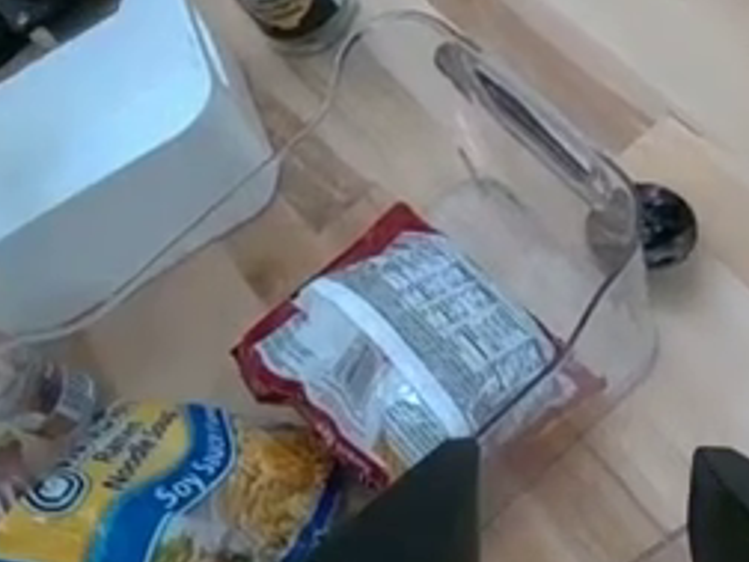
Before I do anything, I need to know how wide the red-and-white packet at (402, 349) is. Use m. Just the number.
0.094
